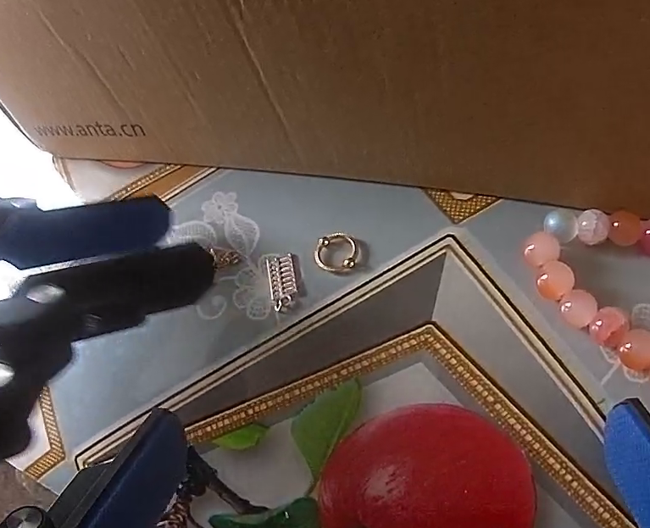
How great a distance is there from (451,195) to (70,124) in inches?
6.16

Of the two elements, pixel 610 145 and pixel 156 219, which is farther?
pixel 156 219

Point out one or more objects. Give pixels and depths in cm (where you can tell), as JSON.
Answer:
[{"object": "torn cardboard box", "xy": [413, 30], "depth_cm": 10.5}, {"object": "bead bracelet", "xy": [630, 292]}, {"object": "gold ring", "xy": [333, 251]}]

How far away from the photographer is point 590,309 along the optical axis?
0.381 ft

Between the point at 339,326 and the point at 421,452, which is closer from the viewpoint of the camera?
the point at 421,452

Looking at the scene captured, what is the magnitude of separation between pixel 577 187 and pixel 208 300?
11.3cm

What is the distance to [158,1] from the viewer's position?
0.12 metres

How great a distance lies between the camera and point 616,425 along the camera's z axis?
9.6cm

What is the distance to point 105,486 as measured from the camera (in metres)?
0.09

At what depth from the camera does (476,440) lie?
114 millimetres

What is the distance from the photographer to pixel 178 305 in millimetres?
141

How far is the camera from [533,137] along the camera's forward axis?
0.395 ft

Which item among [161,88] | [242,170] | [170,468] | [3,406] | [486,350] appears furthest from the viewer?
[242,170]

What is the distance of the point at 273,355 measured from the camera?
0.466 ft

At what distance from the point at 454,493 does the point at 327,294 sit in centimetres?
6.5

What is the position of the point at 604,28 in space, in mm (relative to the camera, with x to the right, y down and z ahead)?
(54, -48, 85)

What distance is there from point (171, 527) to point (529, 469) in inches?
3.68

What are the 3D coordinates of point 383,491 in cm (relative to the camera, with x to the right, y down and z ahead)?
(1.3, 5.4, 11.4)
